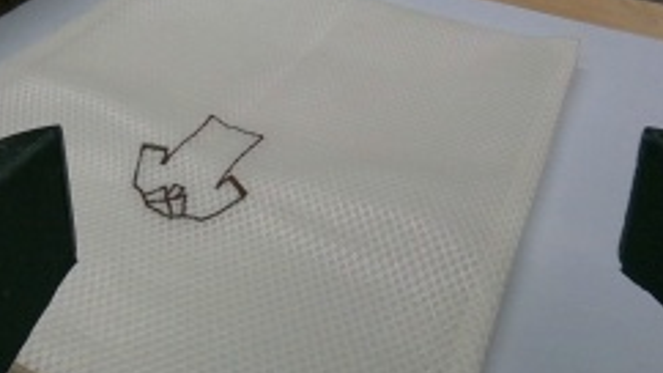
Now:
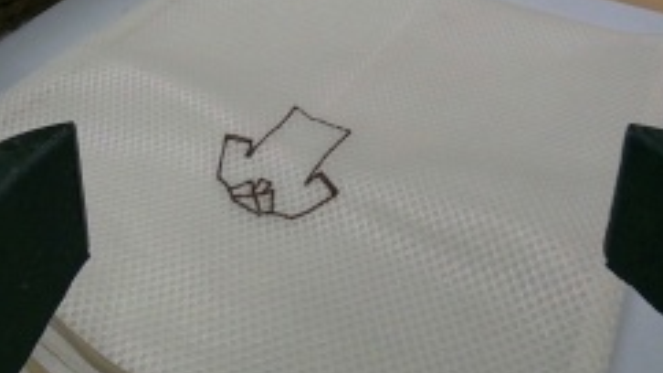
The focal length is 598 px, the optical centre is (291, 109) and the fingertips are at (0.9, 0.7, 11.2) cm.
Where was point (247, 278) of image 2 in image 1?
[156, 278]
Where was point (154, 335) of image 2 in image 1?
[62, 336]
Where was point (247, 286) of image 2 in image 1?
[155, 285]
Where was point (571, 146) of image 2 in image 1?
[469, 143]
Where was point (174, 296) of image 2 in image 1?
[83, 298]
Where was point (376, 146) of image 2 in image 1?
[286, 150]
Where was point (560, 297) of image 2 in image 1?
[448, 281]
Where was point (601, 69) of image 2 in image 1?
[502, 71]
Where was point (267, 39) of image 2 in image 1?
[189, 53]
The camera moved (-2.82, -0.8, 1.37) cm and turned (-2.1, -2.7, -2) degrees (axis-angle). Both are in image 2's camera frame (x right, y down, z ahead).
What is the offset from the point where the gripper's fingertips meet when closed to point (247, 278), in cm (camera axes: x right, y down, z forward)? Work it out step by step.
Same point in image 1: (156, 278)
Lens distortion: small
Without the rotation = (156, 278) rotated by (2.1, 2.7, 2) degrees = (181, 249)
Parallax in x = 181 - 247 = -66 px
Pixels from centre = 181 - 291 = -110 px
Depth = (focal length · move right - pixels from centre · move ahead) / parallax = (598 · (-2.82) - (-110) · 1.37) / (-66) = (-1686.36 - (-150.7)) / (-66) = -1535.66 / (-66) = 23.3 cm
Right of the camera = (x - centre x) · depth / focal length = (247 - 291) · 23.3 / 598 = -1.7 cm
Down from the camera = (y - centre y) · depth / focal length = (278 - 109) · 23.3 / 598 = 6.6 cm
Offset = (right, down, depth) - fingertips = (-1.7, 6.6, 23.3) - (0.9, 0.7, 11.2) = (-2.6, 5.9, 12.1) cm
Would the fingertips close on that exact spot? no
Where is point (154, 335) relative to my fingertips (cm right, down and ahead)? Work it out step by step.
Same point in image 1: (62, 336)
Lens distortion: small
Without the rotation = (62, 336) rotated by (2.1, 2.7, 2) degrees = (89, 300)
Parallax in x = 89 - 154 = -65 px
Pixels from centre = 89 - 291 = -202 px
Depth = (focal length · move right - pixels from centre · move ahead) / parallax = (598 · (-2.82) - (-202) · 1.37) / (-65) = (-1686.36 - (-276.74)) / (-65) = -1409.62 / (-65) = 21.7 cm
Right of the camera = (x - centre x) · depth / focal length = (154 - 291) · 21.7 / 598 = -5.0 cm
Down from the camera = (y - centre y) · depth / focal length = (335 - 109) · 21.7 / 598 = 8.2 cm
Offset = (right, down, depth) - fingertips = (-5.0, 8.2, 21.7) - (0.9, 0.7, 11.2) = (-5.9, 7.5, 10.5) cm
Would the fingertips close on that exact spot? no
